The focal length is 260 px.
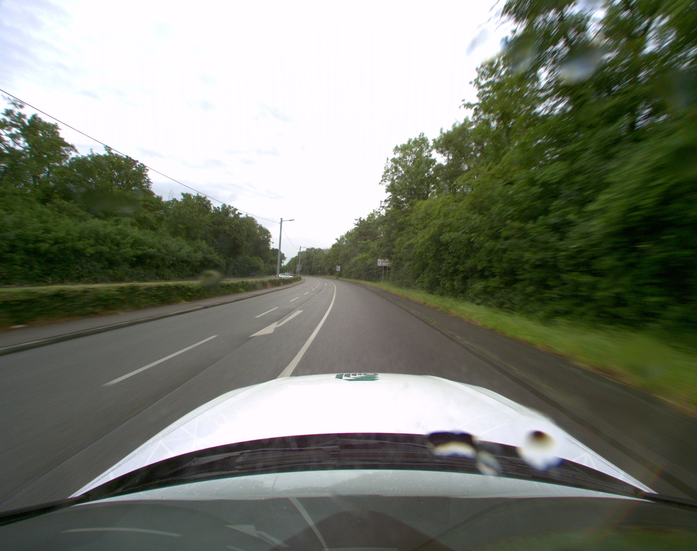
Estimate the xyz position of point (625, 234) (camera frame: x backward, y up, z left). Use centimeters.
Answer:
(-532, 80, -554)

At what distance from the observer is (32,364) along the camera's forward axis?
4.52 metres

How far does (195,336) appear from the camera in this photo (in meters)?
6.69

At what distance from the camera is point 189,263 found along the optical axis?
138 ft

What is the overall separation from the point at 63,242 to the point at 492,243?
106 ft

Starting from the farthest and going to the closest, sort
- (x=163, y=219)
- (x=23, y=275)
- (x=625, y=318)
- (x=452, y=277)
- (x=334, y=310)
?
(x=163, y=219)
(x=23, y=275)
(x=452, y=277)
(x=334, y=310)
(x=625, y=318)

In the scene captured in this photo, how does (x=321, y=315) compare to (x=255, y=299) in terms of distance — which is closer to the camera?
(x=321, y=315)

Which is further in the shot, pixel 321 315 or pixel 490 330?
pixel 321 315

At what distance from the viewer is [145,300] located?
34.5 feet

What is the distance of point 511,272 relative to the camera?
32.8 ft

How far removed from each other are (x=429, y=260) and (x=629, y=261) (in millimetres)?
13165

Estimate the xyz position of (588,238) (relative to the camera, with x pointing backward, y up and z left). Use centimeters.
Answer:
(-559, 76, -504)

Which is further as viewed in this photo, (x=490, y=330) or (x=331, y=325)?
(x=331, y=325)

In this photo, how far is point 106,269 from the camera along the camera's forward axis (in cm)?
2811

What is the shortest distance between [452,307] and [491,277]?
1912 millimetres

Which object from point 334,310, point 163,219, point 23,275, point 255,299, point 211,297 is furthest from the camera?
point 163,219

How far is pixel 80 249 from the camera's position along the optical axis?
2345 cm

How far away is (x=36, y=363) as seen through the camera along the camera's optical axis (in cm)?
453

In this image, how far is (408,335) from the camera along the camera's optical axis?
21.6 feet

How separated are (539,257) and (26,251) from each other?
3386cm

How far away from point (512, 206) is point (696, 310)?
15.9 ft

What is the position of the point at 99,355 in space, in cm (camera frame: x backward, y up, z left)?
(-501, -153, 487)

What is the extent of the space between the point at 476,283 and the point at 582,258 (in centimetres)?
415
